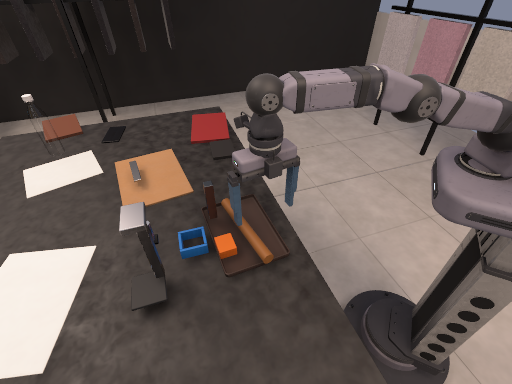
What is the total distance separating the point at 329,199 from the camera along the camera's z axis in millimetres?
2144

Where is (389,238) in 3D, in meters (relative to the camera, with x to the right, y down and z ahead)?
(0.902, 0.314, 1.830)

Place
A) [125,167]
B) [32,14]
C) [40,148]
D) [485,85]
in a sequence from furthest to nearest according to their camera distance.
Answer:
[32,14] → [485,85] → [40,148] → [125,167]

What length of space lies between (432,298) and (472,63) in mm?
1896

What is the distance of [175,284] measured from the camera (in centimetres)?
70.1

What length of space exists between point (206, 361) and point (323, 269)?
1.207 meters

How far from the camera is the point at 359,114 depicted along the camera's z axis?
11.045 feet

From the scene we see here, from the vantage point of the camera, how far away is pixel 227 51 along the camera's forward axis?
3.646 meters

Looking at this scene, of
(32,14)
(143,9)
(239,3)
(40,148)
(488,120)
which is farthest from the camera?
(239,3)

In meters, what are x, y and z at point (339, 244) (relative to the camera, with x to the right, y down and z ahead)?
(0.554, 0.348, 1.795)

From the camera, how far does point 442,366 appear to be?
1.106 metres

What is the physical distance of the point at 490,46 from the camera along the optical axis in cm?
188.5

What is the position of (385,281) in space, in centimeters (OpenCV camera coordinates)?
(75.6, 52.2, 158.1)

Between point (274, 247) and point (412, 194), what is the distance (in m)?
1.847

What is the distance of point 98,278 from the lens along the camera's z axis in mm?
718

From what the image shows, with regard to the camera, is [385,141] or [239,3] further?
[239,3]

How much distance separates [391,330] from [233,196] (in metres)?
1.112

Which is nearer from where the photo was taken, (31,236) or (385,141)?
(31,236)

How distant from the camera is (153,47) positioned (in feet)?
10.971

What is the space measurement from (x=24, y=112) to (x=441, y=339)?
4.481 meters

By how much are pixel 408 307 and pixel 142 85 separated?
372.5 centimetres

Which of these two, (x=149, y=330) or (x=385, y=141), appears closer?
(x=149, y=330)

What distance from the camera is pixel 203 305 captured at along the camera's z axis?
0.657 m
